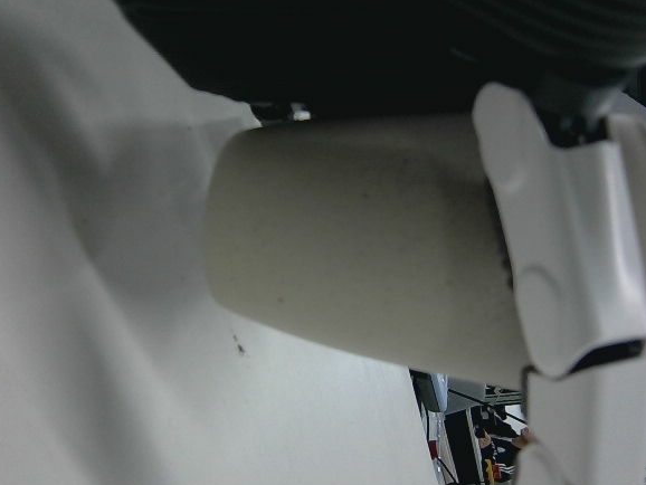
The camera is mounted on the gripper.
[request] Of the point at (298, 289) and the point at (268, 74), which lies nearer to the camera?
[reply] the point at (268, 74)
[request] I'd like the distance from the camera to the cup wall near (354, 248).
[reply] around 4.2 in
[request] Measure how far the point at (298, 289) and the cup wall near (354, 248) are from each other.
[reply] around 0.7 in
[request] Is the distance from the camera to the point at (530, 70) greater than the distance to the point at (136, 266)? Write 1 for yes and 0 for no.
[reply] 0
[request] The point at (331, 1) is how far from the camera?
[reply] around 3.1 in
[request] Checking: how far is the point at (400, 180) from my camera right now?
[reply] around 4.1 in
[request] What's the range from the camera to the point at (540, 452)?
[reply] around 3.4 in
